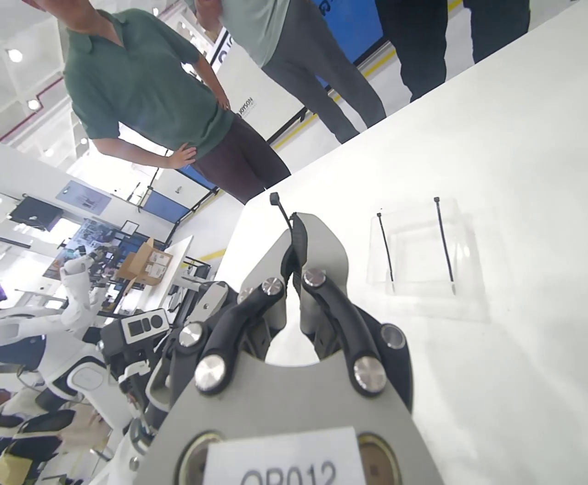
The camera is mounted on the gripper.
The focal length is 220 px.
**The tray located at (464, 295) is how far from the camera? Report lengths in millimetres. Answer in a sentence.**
The range from the camera to the tray located at (464, 295) is 208 mm.

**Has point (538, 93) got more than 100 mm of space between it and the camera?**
Yep.

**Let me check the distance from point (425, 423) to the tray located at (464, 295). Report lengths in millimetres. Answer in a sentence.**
From point (425, 423) to the tray located at (464, 295) it is 122 mm.

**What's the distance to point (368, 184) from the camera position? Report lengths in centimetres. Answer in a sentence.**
In camera coordinates, point (368, 184) has a depth of 37.1 cm.

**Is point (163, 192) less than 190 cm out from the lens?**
Nope.

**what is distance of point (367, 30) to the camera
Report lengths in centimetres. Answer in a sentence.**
The range from the camera to point (367, 30) is 160.7 cm.

